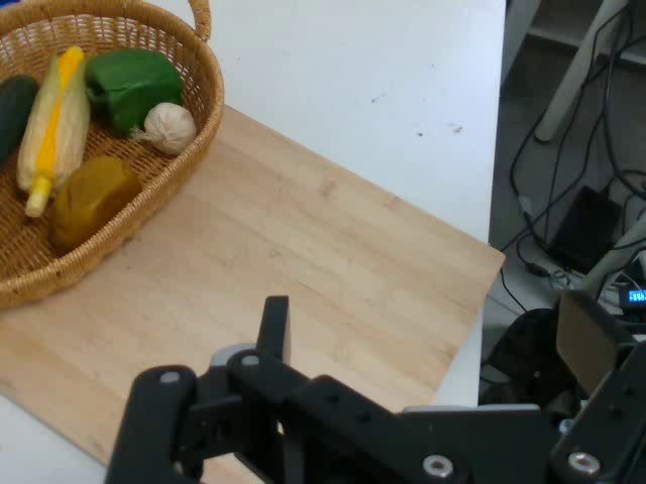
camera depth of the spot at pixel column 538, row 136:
153.9 cm
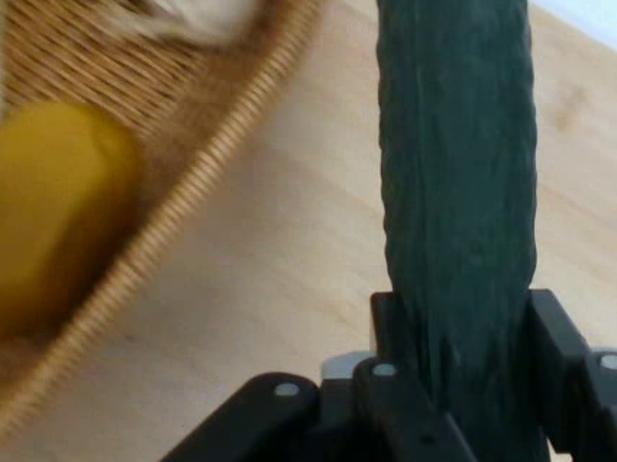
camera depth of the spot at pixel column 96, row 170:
30.6 cm
